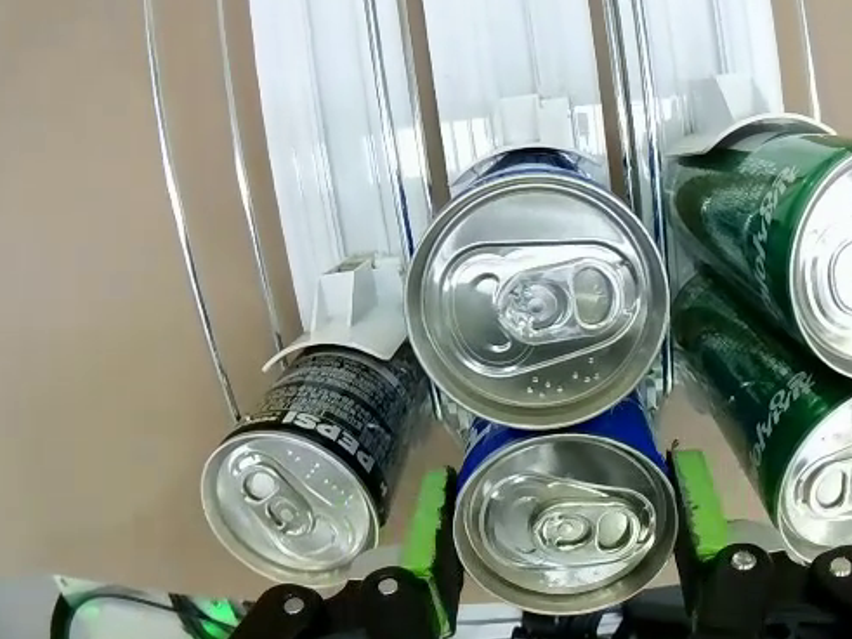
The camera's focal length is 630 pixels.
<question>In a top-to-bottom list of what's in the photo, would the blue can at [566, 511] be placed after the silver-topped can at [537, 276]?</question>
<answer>yes</answer>
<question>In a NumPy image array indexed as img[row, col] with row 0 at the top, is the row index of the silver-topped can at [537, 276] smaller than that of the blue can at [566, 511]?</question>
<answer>yes</answer>
